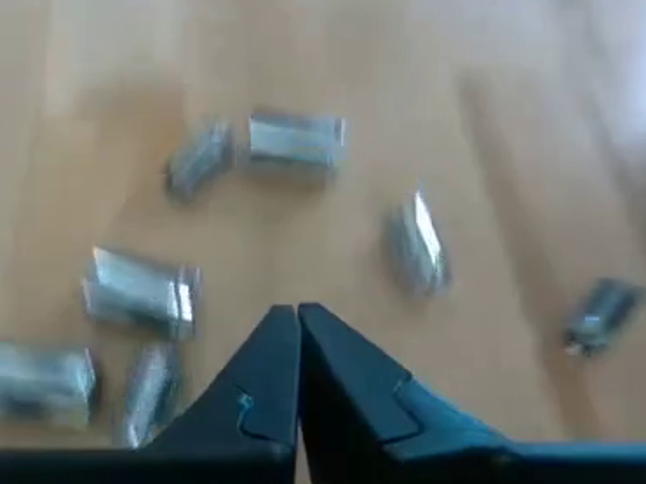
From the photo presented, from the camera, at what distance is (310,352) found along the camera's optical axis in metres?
0.085

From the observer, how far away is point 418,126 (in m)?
0.178

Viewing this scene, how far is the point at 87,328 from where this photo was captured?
0.132 m

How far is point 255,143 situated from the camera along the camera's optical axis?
0.164 metres

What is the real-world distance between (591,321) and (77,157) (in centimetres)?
14.7

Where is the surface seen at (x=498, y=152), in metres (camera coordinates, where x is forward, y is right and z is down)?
(0.180, 0.054, -0.028)

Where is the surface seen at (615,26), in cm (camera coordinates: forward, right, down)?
(21.6, 10.6, -7.8)

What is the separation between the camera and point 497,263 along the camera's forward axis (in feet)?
0.536

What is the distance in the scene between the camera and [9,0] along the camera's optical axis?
0.549ft

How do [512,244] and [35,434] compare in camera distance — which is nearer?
[35,434]

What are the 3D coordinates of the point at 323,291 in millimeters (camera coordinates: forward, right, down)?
(149, 0, 13)

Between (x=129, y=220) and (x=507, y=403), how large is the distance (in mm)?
107

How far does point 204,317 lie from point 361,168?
0.209 feet

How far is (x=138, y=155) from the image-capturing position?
154 millimetres

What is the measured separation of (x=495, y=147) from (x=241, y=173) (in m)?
0.080

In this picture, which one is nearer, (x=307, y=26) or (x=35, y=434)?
(x=35, y=434)

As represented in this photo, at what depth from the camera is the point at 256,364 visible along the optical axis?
0.256 ft

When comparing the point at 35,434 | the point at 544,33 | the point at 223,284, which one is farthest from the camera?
the point at 544,33

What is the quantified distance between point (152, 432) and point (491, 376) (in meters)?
0.085

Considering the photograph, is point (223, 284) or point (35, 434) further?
point (223, 284)

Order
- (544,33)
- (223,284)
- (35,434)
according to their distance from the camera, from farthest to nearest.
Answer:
(544,33) > (223,284) > (35,434)

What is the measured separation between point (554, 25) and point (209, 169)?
5.43 inches

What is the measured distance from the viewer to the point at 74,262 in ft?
0.453
